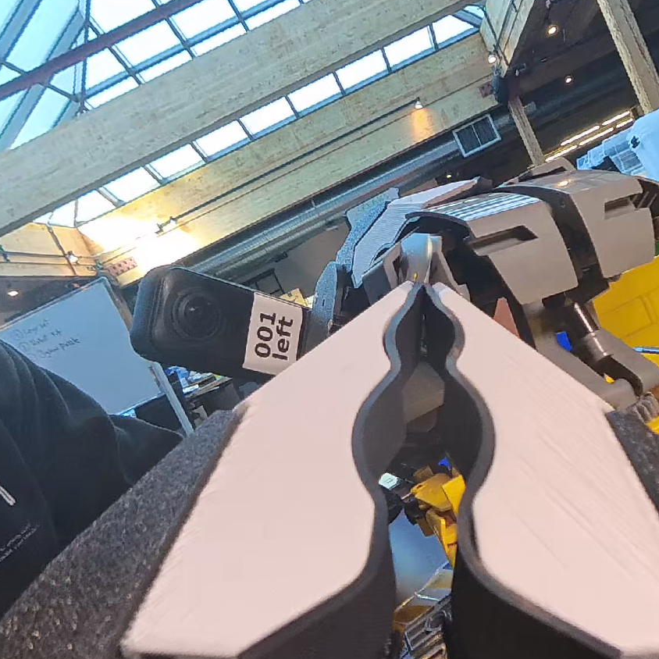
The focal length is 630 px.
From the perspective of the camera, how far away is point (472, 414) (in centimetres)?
9.6

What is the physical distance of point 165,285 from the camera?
0.302 metres

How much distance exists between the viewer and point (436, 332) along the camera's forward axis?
0.404ft

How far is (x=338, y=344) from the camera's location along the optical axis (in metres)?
0.113
